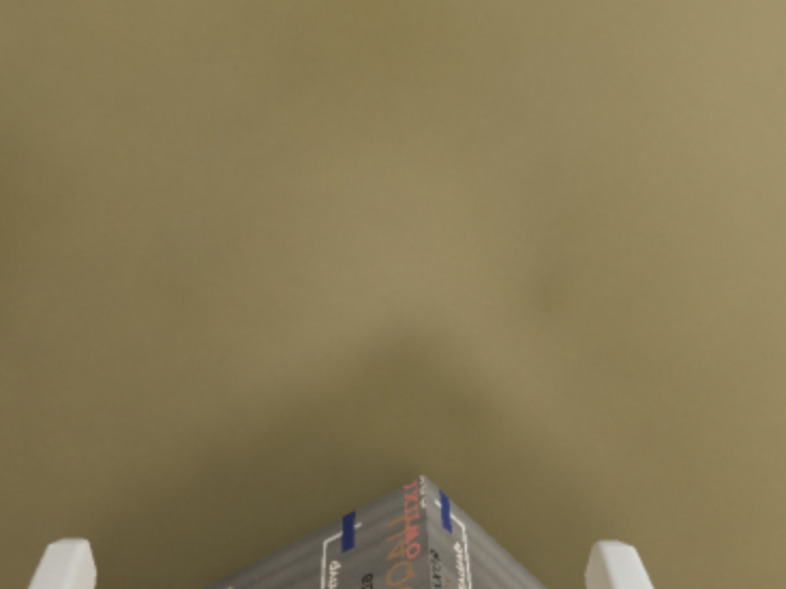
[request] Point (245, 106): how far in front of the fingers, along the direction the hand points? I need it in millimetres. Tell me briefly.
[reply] The gripper's remaining advance to be level with point (245, 106) is 36 mm.
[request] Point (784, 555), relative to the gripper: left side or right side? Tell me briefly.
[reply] The lateral correction needed for point (784, 555) is to the right.
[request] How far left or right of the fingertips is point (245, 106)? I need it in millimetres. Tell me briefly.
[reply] Taken left-right from the claw, point (245, 106) is located 15 mm left.
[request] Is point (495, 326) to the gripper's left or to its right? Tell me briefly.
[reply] To grasp point (495, 326), the jaws have to slide right.
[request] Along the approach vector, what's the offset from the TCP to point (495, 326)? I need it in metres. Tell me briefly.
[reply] Point (495, 326) lies ahead of the gripper tips, along the gripper axis, by 0.034 m.
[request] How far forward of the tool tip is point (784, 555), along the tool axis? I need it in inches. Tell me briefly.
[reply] Along the gripper's pointing direction, point (784, 555) lies ahead of the fingertips by 1.3 in.
